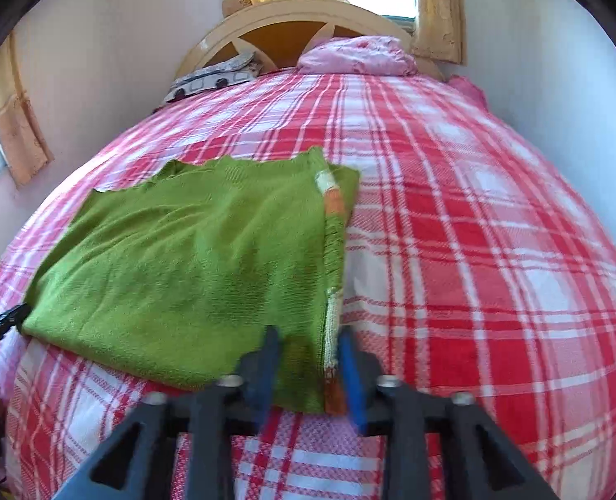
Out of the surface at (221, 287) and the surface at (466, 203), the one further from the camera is the surface at (466, 203).
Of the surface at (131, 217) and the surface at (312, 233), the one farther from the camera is the surface at (131, 217).
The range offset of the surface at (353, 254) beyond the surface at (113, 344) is 2.6 inches.
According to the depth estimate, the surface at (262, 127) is 16.7 inches from the camera.
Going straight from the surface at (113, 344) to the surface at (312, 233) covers 5.8 inches.
